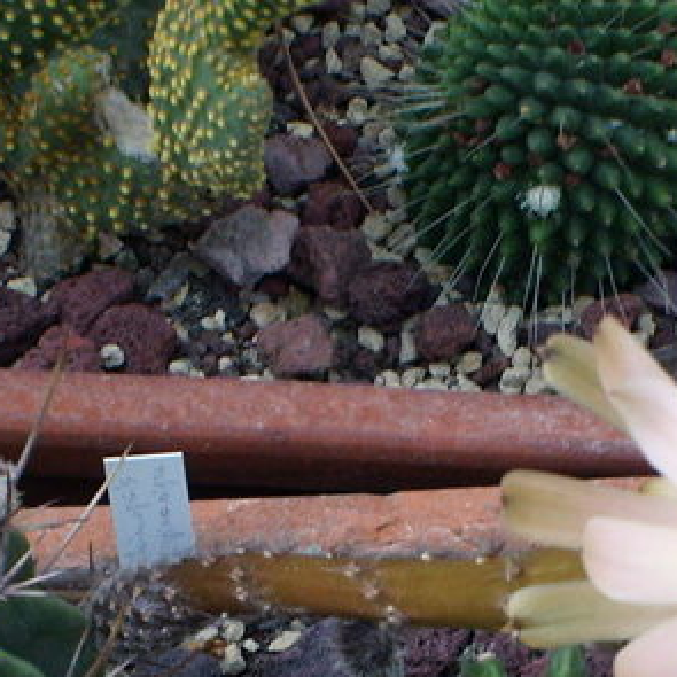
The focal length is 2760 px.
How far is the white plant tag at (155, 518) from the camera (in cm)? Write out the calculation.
Edge pixels: (142, 454), (159, 566)
True size ≈ 2.5 cm
Size in pixels = √((159 - 142)² + (566 - 454)²) = 113 px
Distance from the camera = focal length · true size / size in pixels = 2760 · 2.5 / 113 = 61.1 cm
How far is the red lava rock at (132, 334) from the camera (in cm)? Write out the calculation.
Edge pixels: (86, 336), (177, 336)
True size ≈ 2.4 cm
Size in pixels = 177 - 86 = 91 px
Distance from the camera = focal length · true size / size in pixels = 2760 · 2.4 / 91 = 72.8 cm
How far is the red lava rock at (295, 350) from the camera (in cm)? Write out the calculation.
Edge pixels: (256, 346), (334, 346)
True size ≈ 2.0 cm
Size in pixels = 334 - 256 = 78 px
Distance from the camera = focal length · true size / size in pixels = 2760 · 2.0 / 78 = 70.8 cm
